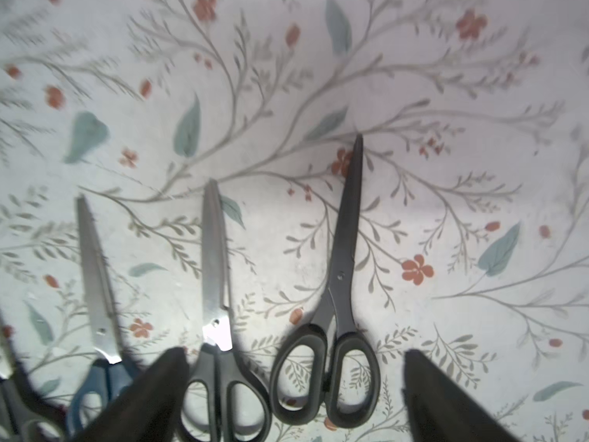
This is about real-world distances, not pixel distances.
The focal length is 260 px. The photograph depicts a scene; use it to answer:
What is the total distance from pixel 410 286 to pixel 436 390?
0.095 meters

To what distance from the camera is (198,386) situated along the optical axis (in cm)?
18.1

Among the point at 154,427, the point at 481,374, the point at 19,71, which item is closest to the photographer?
the point at 154,427

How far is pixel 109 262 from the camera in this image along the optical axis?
16.3 centimetres

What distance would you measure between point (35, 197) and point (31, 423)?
0.479 ft

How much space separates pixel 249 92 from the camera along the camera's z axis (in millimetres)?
144

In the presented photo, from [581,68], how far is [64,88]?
28.5 cm

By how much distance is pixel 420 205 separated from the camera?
0.512 ft

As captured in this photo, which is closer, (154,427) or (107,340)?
(154,427)

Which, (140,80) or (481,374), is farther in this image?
(481,374)

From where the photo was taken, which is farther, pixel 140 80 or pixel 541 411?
pixel 541 411

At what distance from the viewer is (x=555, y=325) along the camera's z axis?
16.9 cm

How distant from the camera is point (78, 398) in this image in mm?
172

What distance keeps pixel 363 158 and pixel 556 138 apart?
10.9 cm

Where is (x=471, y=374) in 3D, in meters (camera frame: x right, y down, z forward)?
(0.118, 0.096, 0.177)

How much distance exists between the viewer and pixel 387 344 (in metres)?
0.173

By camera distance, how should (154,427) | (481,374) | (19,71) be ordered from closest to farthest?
(154,427) < (19,71) < (481,374)

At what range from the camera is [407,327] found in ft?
0.560

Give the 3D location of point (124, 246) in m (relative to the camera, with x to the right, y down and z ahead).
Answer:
(-0.106, 0.015, 0.161)

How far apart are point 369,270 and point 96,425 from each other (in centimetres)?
13.9

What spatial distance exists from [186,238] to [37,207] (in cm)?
9.2

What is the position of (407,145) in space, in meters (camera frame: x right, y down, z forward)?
(0.065, -0.041, 0.150)

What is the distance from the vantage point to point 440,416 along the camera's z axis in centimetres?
7.5
